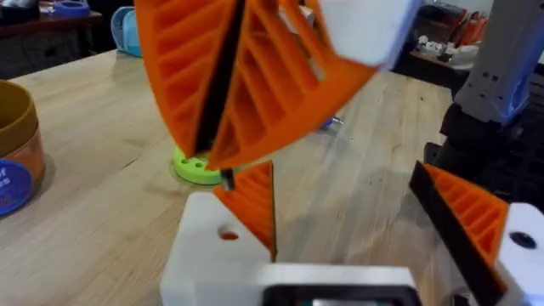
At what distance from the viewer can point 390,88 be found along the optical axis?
80.4 centimetres

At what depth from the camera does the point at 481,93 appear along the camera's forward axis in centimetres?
40.6

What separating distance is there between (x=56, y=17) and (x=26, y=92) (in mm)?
1374

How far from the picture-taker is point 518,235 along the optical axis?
0.166m

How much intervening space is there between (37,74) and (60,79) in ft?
0.145

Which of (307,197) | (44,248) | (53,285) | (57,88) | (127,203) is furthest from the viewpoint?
(57,88)

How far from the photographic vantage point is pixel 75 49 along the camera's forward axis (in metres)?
2.056

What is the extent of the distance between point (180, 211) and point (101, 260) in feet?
0.307

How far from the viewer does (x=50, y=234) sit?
0.312 m

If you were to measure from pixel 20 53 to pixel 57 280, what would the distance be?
2.265 meters

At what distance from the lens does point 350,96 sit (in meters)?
0.096

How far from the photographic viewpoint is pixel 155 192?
0.380 m

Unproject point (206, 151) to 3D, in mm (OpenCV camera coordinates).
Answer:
(-27, -2, 131)

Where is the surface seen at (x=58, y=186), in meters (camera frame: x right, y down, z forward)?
(-0.248, 0.036, 0.363)

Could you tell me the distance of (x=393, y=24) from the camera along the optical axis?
0.079 m

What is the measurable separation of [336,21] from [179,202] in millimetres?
328

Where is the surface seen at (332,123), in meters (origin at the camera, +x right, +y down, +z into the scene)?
(0.123, -0.063, 0.600)

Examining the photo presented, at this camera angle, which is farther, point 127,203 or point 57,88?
point 57,88

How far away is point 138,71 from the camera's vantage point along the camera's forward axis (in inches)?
25.39

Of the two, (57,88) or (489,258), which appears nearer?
(489,258)

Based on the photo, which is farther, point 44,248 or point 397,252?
point 397,252

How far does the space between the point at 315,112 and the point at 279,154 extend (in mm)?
389

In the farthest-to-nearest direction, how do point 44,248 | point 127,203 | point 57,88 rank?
1. point 57,88
2. point 127,203
3. point 44,248
